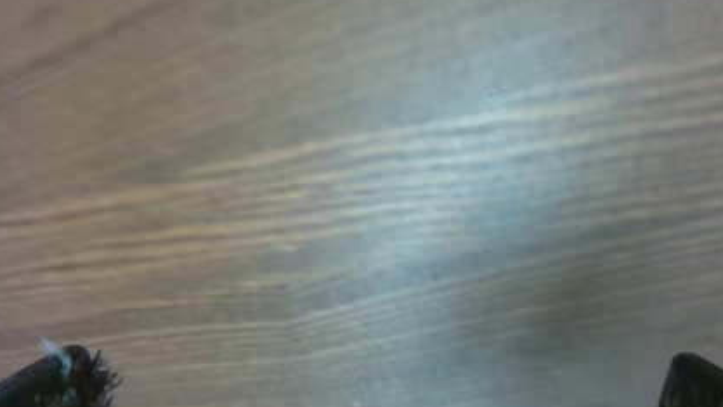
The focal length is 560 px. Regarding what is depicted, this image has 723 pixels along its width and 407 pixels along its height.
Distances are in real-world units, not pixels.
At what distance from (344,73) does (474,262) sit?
0.396 ft

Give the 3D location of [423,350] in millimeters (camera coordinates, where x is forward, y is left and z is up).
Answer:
(292, -33, -75)

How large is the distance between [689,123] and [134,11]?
310 mm

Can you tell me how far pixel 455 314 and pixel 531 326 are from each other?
3.8 cm

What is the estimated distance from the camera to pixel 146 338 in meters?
0.336

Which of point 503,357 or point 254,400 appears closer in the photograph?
point 503,357

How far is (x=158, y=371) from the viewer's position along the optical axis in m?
0.334

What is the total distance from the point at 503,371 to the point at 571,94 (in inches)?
5.57

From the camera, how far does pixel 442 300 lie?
0.289m

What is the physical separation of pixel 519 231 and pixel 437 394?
93mm

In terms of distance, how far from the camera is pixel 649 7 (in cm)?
25.8

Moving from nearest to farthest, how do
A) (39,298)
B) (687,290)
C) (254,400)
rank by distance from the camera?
(687,290), (254,400), (39,298)

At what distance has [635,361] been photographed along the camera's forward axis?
26.4 cm

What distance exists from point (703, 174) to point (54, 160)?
360 mm

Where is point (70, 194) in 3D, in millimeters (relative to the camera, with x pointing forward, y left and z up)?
(349, 176, 6)

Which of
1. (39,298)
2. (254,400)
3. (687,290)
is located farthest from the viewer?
(39,298)

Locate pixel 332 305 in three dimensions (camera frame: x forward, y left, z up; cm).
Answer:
(30.5, 1.5, -5.4)

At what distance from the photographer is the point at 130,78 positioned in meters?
0.336

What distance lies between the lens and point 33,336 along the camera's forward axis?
0.357 metres

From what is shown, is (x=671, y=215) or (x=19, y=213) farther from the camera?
(x=19, y=213)

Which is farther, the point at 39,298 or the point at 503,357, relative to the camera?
the point at 39,298

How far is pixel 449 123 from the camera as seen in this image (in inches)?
11.24

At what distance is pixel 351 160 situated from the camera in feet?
0.985
